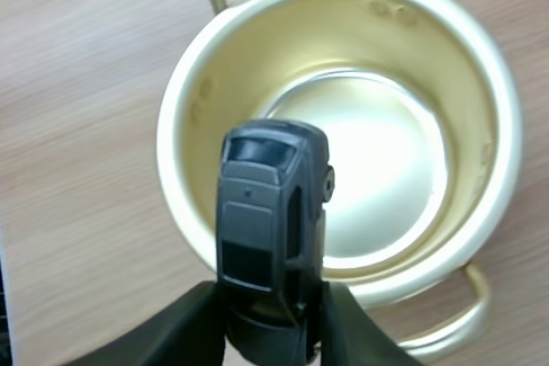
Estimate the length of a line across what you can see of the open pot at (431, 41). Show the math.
Real span ≈ 16.3 cm
Opposite edges: (177, 65), (506, 205)
Span in pixels = √((506 − 177)² + (205 − 65)²) = 358 px
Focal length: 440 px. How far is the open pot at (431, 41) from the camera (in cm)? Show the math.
Depth = focal length × real span ÷ span in pixels = 440 × 16.3 ÷ 358 = 20.0 cm
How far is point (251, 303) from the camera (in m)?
0.110
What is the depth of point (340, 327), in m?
0.086
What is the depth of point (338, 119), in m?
0.263
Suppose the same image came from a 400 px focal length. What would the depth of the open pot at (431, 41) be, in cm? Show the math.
Depth = focal length × real span ÷ span in pixels = 400 × 16.3 ÷ 358 = 18.2 cm
